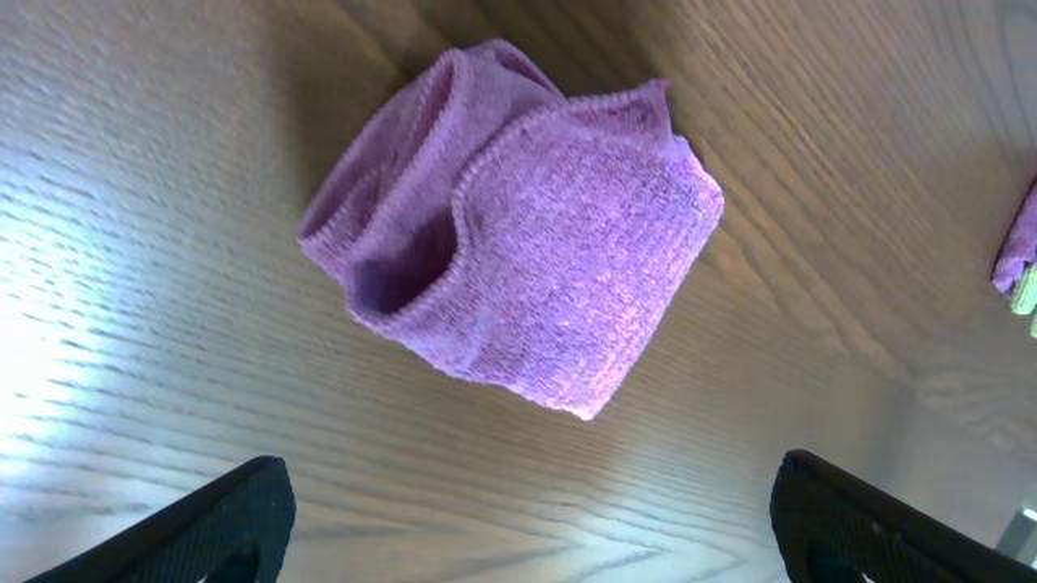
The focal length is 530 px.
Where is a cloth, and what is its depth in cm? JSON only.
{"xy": [512, 217], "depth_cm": 16.9}
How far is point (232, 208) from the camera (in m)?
0.18
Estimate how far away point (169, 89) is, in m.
0.16
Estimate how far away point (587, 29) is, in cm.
21.4
